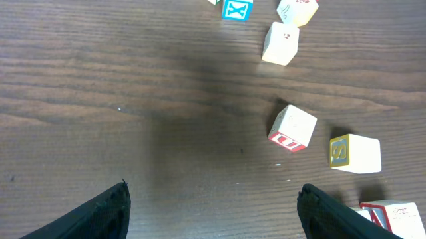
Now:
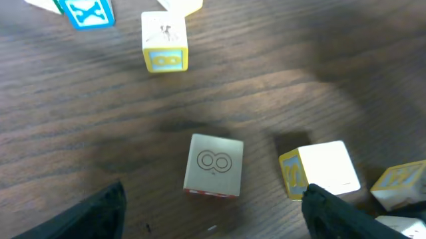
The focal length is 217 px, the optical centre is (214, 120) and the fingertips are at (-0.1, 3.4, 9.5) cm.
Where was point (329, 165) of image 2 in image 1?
[366, 151]
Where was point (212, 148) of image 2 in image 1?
[298, 115]
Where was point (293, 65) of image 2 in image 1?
[359, 84]
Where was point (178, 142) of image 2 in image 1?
[270, 108]
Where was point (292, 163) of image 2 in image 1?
[340, 143]
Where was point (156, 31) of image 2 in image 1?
[280, 36]
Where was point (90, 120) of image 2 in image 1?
[221, 78]
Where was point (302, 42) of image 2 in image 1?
[371, 70]
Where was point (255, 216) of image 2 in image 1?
[305, 168]
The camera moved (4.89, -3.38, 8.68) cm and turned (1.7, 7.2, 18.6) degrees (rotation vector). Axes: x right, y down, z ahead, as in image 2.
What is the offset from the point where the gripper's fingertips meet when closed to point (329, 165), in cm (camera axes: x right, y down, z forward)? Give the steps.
Match in image 1: (366, 151)
Lens distortion: small
Corrected for the turn = (366, 151) rotated by (-1.7, -7.2, -18.6) degrees = (332, 113)
Shift in y = 113 - 165 = -52 px
Pixels from centre = 113 - 120 = -7 px
Depth = (focal length * move down - pixels from centre * move ahead) / shift = (217 * (-3.38) - (-7) * 8.68) / (-52) = (-733.46 - (-60.76)) / (-52) = -672.7 / (-52) = 12.9 cm
Right of the camera = (x - centre x) * depth / focal length = (329 - 214) * 12.9 / 217 = 6.8 cm
Down from the camera = (y - centre y) * depth / focal length = (165 - 120) * 12.9 / 217 = 2.7 cm
Offset = (right, down, depth) - fingertips = (6.8, 2.7, 12.9) - (-0.1, 3.4, 9.5) = (6.9, -0.7, 3.4) cm
Is that point where the fingertips would close? no
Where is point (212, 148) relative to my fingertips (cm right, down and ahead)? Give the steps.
Match in image 1: (298, 115)
Lens distortion: small
Corrected for the turn = (298, 115) rotated by (-1.7, -7.2, -18.6) degrees = (264, 100)
Shift in x = 264 - 212 = 52 px
Pixels from centre = 264 - 214 = 50 px
Depth = (focal length * move right - pixels from centre * move ahead) / shift = (217 * 4.89 - 50 * 8.68) / 52 = (1061.13 - 434) / 52 = 627.13 / 52 = 12.1 cm
Right of the camera = (x - centre x) * depth / focal length = (212 - 214) * 12.1 / 217 = -0.1 cm
Down from the camera = (y - centre y) * depth / focal length = (148 - 120) * 12.1 / 217 = 1.6 cm
Offset = (right, down, depth) - fingertips = (-0.1, 1.6, 12.1) - (-0.1, 3.4, 9.5) = (0.0, -1.8, 2.6) cm
Is that point where the fingertips would close? no
